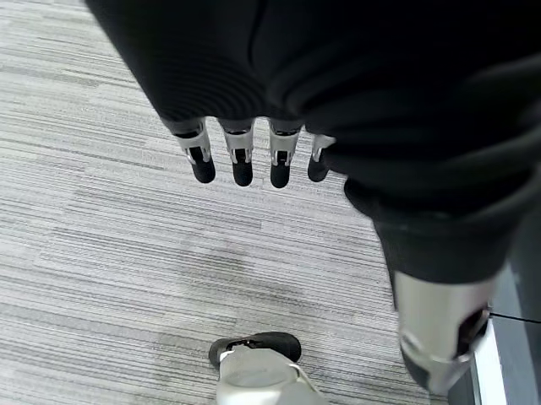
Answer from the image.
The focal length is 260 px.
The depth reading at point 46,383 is 48 cm.
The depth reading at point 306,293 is 62 cm.
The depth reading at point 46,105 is 77 cm.
